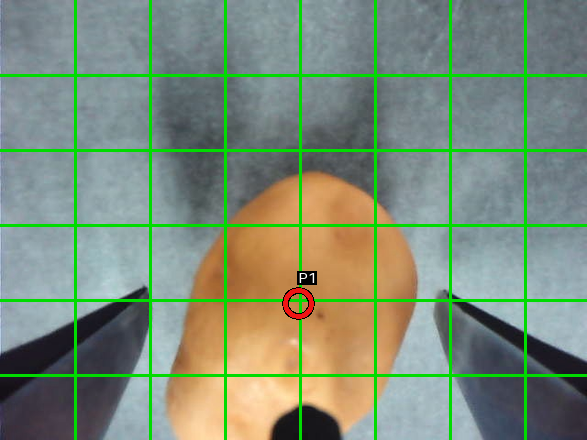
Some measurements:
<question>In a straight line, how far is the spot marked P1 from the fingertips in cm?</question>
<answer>about 3.0 centimetres</answer>
